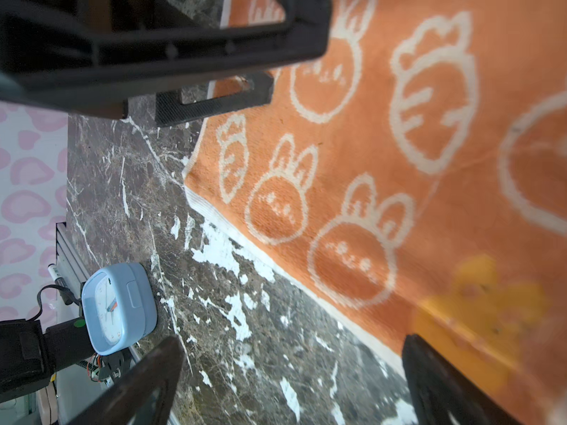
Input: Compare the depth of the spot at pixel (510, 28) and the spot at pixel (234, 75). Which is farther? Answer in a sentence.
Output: The spot at pixel (510, 28) is further.
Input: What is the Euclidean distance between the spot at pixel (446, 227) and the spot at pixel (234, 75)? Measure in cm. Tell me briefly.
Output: About 10.8 cm apart.
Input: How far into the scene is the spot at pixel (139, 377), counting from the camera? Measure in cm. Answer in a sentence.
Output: I'd estimate 7.5 cm.
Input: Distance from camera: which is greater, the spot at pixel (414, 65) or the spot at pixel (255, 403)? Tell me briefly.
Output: The spot at pixel (255, 403), by depth.
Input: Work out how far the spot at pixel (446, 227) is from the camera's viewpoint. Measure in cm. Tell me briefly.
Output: About 10.9 cm.
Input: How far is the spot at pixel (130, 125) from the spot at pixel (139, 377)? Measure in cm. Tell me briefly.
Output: Straight line: 31.8 cm.
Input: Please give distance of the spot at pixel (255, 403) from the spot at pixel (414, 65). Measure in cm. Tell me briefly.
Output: Estimated: 24.8 cm.
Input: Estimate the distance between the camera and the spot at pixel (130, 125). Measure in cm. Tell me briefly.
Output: Depth: 31.1 cm.
